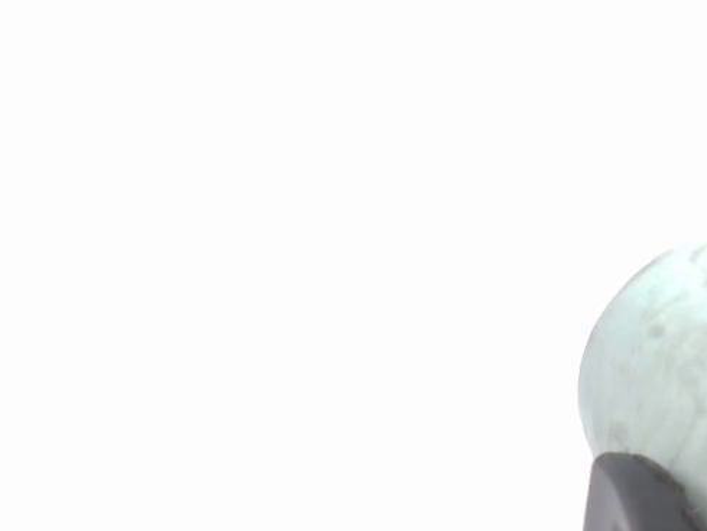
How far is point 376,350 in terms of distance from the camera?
55.0cm

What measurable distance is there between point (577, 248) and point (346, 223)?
144 millimetres

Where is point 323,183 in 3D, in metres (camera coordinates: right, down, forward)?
(-0.018, -0.048, 0.515)

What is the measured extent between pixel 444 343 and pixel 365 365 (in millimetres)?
52

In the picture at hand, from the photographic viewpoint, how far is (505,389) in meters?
0.569

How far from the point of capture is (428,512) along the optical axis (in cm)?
59.1

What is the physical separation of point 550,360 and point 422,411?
3.44 inches

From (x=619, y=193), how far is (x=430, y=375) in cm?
16.0

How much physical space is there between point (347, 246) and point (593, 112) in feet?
0.536

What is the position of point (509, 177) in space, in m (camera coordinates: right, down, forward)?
(0.092, -0.052, 0.525)

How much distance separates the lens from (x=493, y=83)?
508 millimetres

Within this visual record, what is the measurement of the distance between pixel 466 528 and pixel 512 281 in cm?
18.0

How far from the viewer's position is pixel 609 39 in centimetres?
51.7

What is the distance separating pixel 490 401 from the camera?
571 millimetres

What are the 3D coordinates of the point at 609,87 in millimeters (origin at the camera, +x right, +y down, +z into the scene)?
(148, -103, 523)

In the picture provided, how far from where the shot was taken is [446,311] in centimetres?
54.5

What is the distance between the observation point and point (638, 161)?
21.16 inches

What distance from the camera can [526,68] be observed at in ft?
1.674
